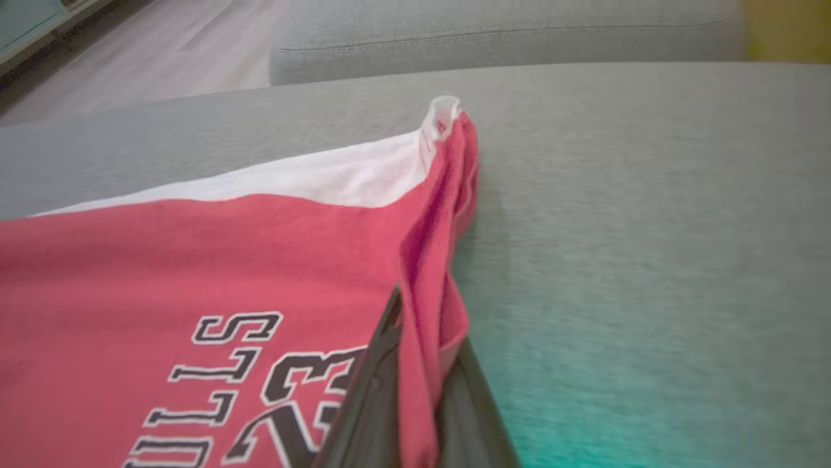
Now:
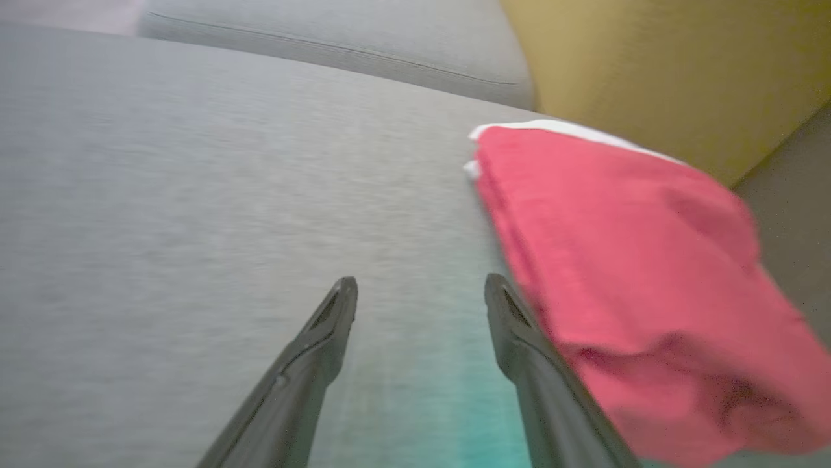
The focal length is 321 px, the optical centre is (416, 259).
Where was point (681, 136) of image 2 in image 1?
out of view
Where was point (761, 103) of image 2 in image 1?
out of view
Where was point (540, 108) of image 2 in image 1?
[753, 47]
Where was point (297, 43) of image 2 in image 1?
[437, 41]
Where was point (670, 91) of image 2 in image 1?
out of view
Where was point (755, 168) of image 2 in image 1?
out of view
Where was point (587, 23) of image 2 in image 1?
out of view
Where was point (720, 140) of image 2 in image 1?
out of view
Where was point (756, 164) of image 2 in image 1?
out of view
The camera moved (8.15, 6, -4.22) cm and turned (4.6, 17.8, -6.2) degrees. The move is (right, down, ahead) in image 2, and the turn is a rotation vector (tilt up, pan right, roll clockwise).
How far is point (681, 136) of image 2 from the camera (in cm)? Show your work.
In image 1: out of view, so can't triangulate
Estimated depth ≈ 40.9 cm
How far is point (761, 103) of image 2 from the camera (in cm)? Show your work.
In image 1: out of view, so can't triangulate
Estimated depth ≈ 36.7 cm
